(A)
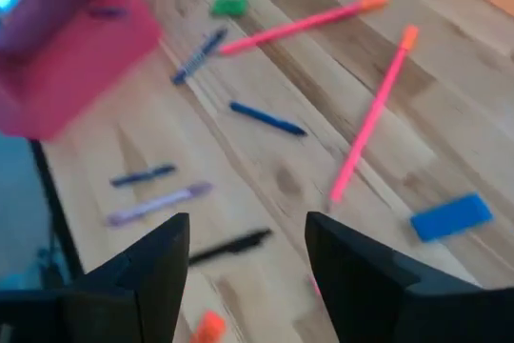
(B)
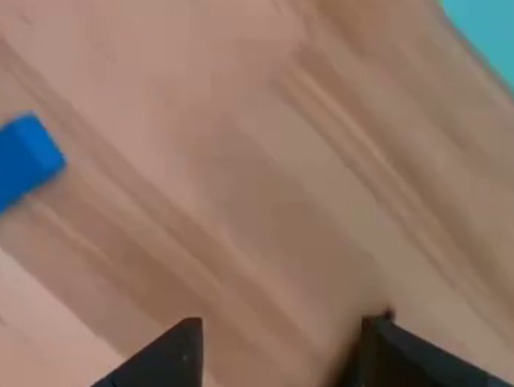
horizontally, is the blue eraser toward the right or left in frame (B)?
left
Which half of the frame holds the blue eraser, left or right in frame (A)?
right
